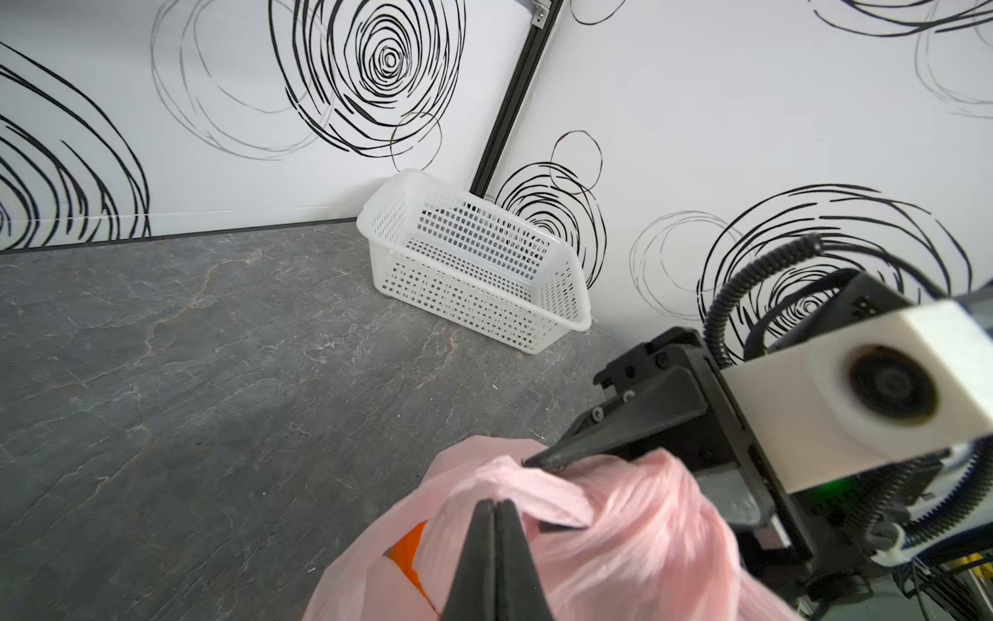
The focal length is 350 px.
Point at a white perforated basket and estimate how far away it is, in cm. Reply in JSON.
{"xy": [450, 231], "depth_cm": 66.9}
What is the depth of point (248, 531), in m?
0.272
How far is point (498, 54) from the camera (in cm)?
68.0
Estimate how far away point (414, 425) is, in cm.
39.4
